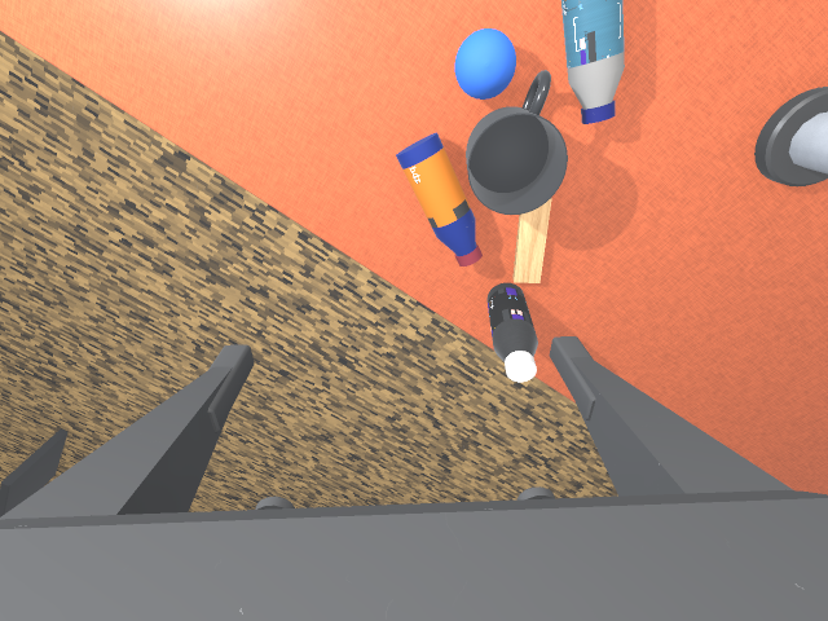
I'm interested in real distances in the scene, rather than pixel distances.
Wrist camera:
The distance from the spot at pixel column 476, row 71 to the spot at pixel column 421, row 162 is 0.093 meters.
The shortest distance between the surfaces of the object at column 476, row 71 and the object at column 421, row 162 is 0.045 meters.
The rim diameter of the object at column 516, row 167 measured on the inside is 0.087 meters.
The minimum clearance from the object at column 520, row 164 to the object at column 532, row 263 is 0.007 meters.
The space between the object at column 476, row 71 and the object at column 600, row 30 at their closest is 0.045 meters.
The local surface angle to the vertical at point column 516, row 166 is 90 degrees.
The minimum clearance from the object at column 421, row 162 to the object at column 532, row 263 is 0.043 meters.
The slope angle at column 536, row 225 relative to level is 0 degrees.
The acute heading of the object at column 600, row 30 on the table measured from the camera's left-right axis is 74 degrees.
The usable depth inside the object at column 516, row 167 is 0.079 meters.
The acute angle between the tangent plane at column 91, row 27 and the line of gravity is 90 degrees.
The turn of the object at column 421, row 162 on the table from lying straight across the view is 63 degrees.
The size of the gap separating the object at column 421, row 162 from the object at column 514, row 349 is 0.057 meters.
